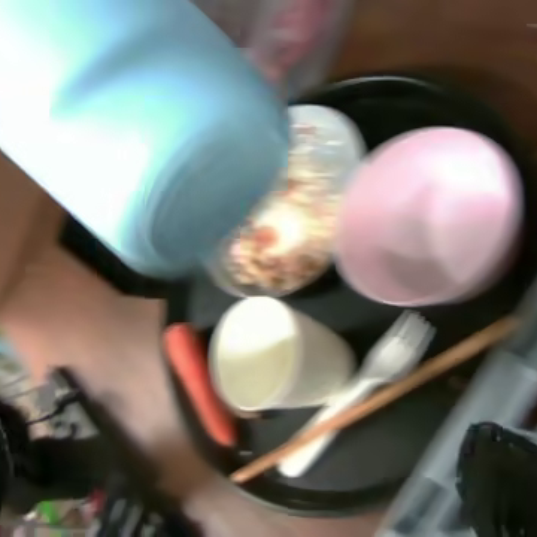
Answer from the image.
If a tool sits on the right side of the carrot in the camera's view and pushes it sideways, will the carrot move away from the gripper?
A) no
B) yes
B)
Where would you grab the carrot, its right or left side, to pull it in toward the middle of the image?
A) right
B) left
A)
